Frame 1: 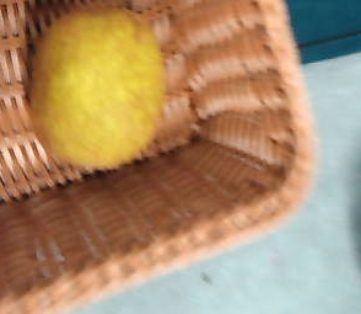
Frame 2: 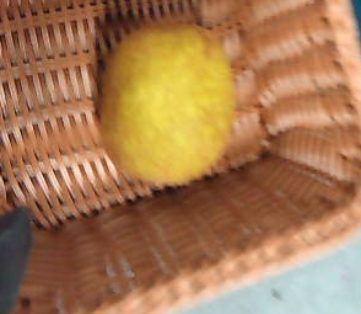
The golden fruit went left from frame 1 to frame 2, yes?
No.
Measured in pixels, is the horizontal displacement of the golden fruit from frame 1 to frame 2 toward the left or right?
Right.
